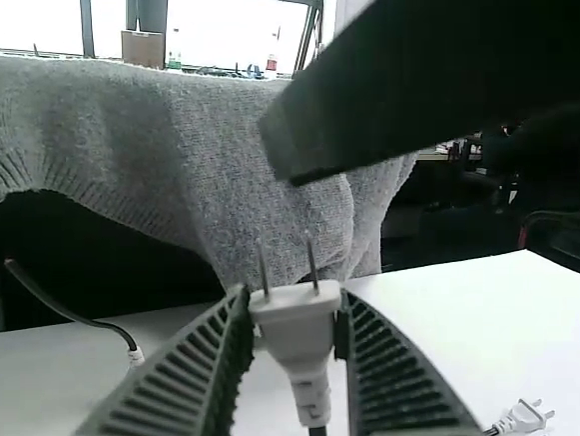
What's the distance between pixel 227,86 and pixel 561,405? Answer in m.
About 0.351 metres.

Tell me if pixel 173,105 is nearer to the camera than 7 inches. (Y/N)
N.

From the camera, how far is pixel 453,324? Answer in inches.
About 16.8 inches.

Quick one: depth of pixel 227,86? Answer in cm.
About 35.3 centimetres.

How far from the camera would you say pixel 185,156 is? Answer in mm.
About 343 millimetres.

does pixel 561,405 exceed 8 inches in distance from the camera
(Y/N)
Y.

